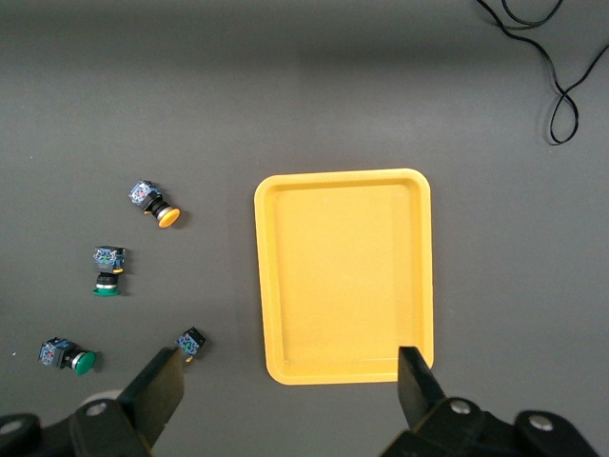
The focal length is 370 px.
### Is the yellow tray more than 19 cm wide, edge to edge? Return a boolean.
true

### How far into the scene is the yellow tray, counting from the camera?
59.5 cm

